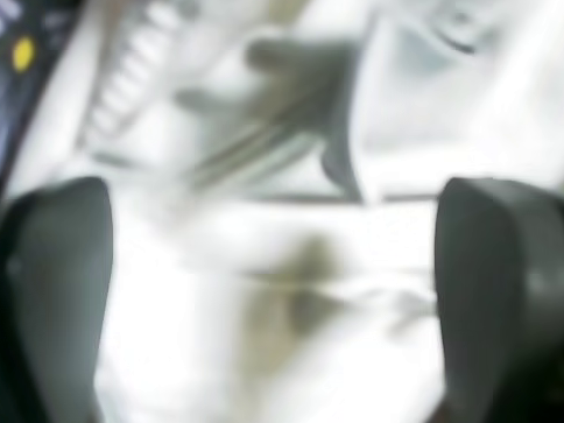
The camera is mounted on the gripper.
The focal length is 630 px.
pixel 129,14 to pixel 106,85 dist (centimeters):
1.3
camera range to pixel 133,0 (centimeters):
11.1
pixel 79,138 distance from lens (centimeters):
11.5
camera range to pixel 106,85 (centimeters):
11.3
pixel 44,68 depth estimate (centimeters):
12.0
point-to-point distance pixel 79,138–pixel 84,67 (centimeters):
1.2
